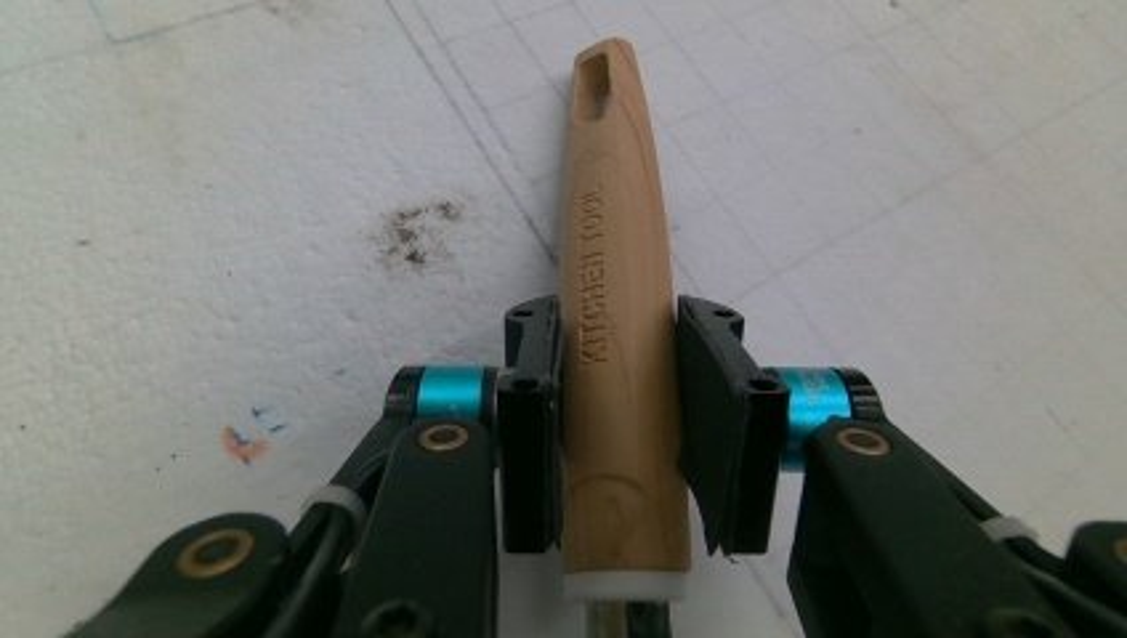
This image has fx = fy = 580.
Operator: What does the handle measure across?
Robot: 2 centimetres
